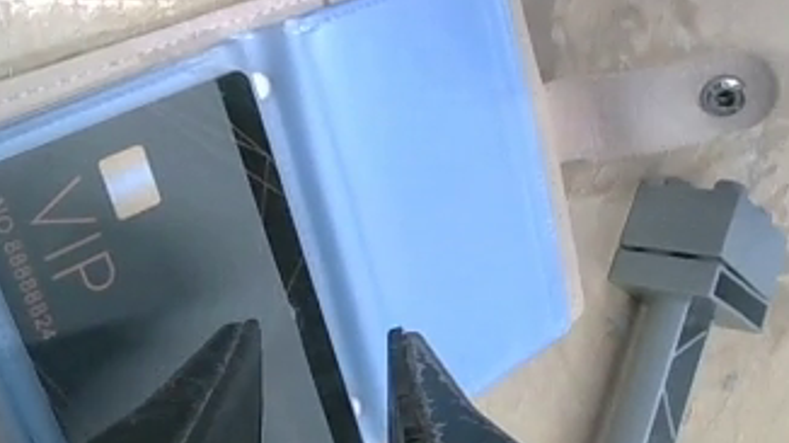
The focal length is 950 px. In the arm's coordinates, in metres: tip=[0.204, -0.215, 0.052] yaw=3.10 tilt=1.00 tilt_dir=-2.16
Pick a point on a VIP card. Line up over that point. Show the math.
VIP card: pixel (153, 269)
Where the gripper would land: (224, 321)
Gap right in the picture ≈ -0.013 m
Gap up in the picture ≈ 0.010 m
Picture right, in the arm's axes = (cos(yaw), sin(yaw)) = (cos(3.10), sin(3.10)) = (-0.999, 0.042)
Picture up, in the arm's axes = (-sin(yaw), cos(yaw)) = (-0.042, -0.999)
Move = gap right × picture right + gap up × picture up = -0.013 × (-0.999, 0.042) + 0.010 × (-0.042, -0.999) = (0.013, -0.011) m
New position = tip + move = (0.204, -0.215) + (0.013, -0.011) = (0.217, -0.226) m
Distance to move = √(0.013² + (-0.011)²) = 0.017 m
Lined up before moving (within 0.02 m)? 0.017 < 0.02, so yes
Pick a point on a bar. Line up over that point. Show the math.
Bar: pixel (678, 311)
Where the gripper would land: (224, 321)
Gap right in the picture ≈ 0.135 m
Gap up in the picture ≈ -0.011 m
Picture right, in the arm's axes = (cos(yaw), sin(yaw)) = (cos(3.10), sin(3.10)) = (-0.999, 0.042)
Picture up, in the arm's axes = (-sin(yaw), cos(yaw)) = (-0.042, -0.999)
Move = gap right × picture right + gap up × picture up = 0.135 × (-0.999, 0.042) + (-0.011) × (-0.042, -0.999) = (-0.134, 0.017) m
New position = tip + move = (0.204, -0.215) + (-0.134, 0.017) = (0.070, -0.198) m
Distance to move = √((-0.134)² + 0.017²) = 0.135 m
Lined up before moving (within 0.02 m)? 0.135 ≥ 0.02, so no
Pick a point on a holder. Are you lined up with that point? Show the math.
Holder: pixel (419, 124)
Where the gripper would land: (224, 321)
Gap right in the picture ≈ 0.050 m
Gap up in the picture ≈ 0.037 m
Picture right, in the arm's axes = (cos(yaw), sin(yaw)) = (cos(3.10), sin(3.10)) = (-0.999, 0.042)
Picture up, in the arm's axes = (-sin(yaw), cos(yaw)) = (-0.042, -0.999)
Move = gap right × picture right + gap up × picture up = 0.050 × (-0.999, 0.042) + 0.037 × (-0.042, -0.999) = (-0.052, -0.035) m
New position = tip + move = (0.204, -0.215) + (-0.052, -0.035) = (0.152, -0.250) m
Distance to move = √((-0.052)² + (-0.035)²) = 0.063 m
Lined up (within 0.02 m)? 0.063 ≥ 0.02, so no
